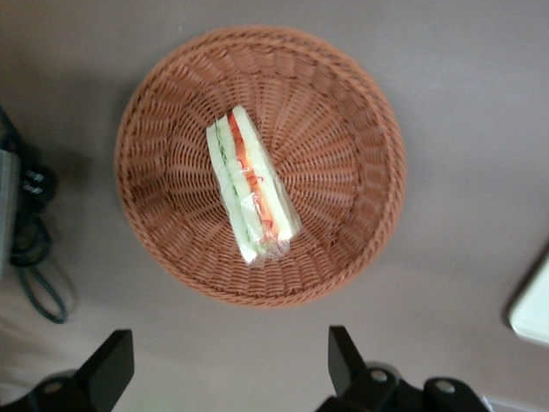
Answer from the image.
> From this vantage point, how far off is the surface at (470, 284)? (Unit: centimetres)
about 43.0 centimeters
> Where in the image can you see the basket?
(363, 127)
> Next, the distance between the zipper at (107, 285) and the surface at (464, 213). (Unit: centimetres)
I don't see any zipper in this image.
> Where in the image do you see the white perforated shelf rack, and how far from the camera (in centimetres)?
I can't answer that: there isn't a white perforated shelf rack in the photo.
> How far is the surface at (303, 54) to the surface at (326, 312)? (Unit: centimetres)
about 32.3 centimeters
